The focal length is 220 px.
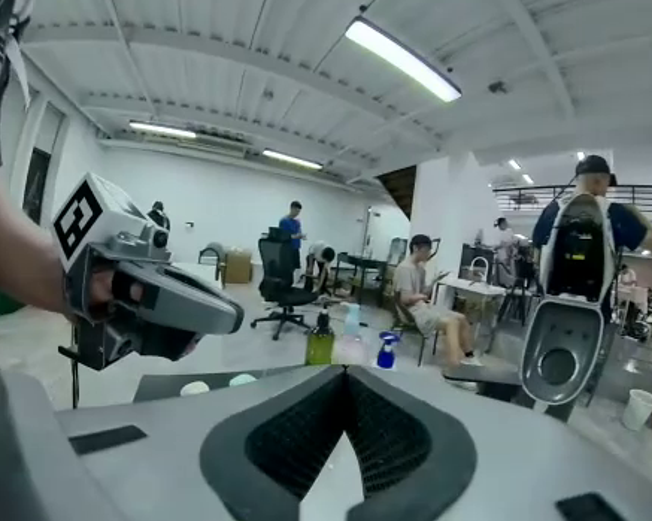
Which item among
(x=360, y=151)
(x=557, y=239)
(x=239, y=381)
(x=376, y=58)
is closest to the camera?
(x=239, y=381)

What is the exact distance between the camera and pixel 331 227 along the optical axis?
5.752m

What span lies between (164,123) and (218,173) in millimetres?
1546

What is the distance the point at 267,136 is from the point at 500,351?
468.4 cm

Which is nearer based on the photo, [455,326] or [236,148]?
[455,326]

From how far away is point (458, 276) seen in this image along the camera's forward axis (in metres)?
2.874

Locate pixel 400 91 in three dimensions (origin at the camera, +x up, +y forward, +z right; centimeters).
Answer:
(194.9, 215.4, 82.9)

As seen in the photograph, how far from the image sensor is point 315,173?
522.4 centimetres

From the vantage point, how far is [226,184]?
187.37 inches

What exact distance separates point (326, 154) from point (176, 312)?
4.438 m

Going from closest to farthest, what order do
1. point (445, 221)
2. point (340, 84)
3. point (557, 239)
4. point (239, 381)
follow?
point (239, 381) → point (557, 239) → point (340, 84) → point (445, 221)

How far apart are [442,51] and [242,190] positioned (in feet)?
14.983

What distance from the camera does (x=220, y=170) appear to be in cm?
466.8

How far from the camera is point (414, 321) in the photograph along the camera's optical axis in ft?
6.499

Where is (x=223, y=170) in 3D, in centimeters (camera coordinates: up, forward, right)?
(198.4, 469.5, -232.9)

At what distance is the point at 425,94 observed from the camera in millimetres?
2090

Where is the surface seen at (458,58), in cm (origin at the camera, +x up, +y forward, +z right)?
(183.1, 142.1, 116.5)

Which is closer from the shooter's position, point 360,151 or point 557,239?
point 557,239

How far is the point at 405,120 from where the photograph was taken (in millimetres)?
2653

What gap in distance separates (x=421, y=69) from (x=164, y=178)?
16.616ft

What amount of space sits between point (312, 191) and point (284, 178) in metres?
0.769

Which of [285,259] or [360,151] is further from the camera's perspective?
[360,151]

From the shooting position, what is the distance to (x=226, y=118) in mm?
3271
